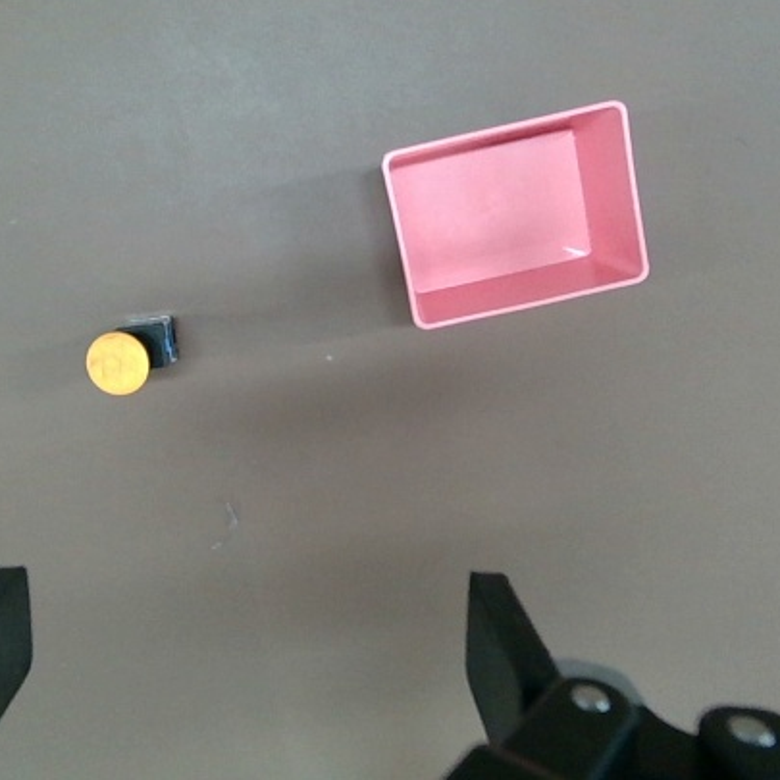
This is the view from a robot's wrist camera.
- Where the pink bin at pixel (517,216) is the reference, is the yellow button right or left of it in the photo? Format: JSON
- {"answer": "left"}
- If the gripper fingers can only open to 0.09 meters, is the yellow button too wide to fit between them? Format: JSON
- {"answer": false}
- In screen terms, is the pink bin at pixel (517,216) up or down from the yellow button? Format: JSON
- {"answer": "up"}
